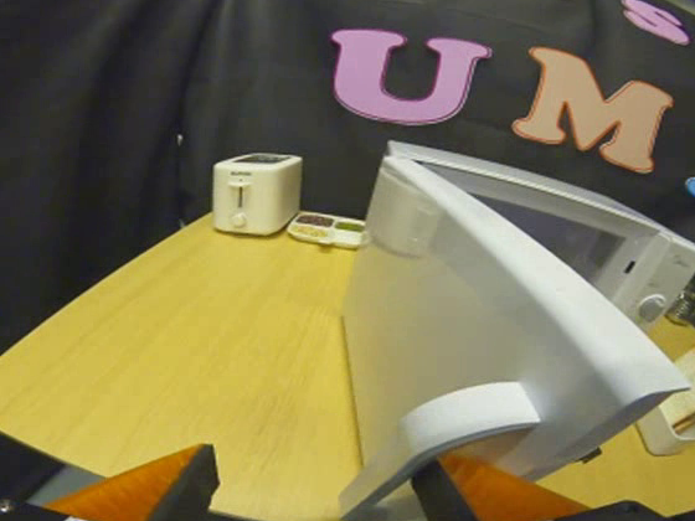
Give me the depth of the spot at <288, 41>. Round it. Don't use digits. Seventy-two centimetres
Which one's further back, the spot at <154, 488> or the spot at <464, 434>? The spot at <464, 434>
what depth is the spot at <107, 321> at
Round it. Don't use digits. Thirty-seven centimetres
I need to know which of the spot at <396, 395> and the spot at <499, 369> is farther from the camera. The spot at <396, 395>
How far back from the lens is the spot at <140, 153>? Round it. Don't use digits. Seventy-two centimetres
